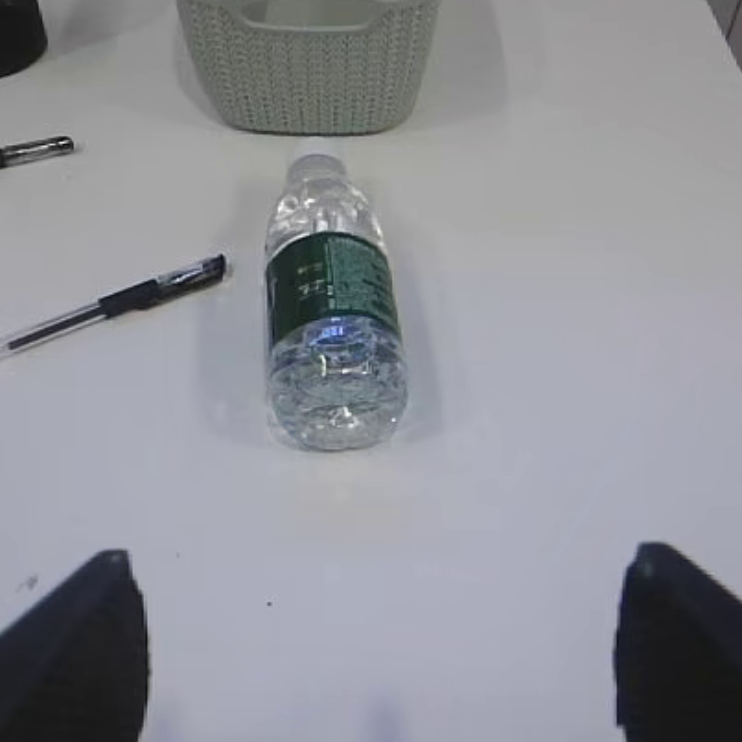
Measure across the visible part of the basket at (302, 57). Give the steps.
Real size: about 13.4 cm
Opposite edges: (192, 56), (428, 56)
Size in pixels = 428 - 192 = 236 px
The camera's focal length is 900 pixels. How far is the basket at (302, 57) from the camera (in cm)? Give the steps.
Distance = focal length * real size / size in pixels = 900 * 13.4 / 236 = 51.1 cm
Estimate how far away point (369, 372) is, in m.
0.369
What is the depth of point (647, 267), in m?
0.483
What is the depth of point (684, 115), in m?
0.574
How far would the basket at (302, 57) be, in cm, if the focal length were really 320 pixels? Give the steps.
Distance = focal length * real size / size in pixels = 320 * 13.4 / 236 = 18.2 cm
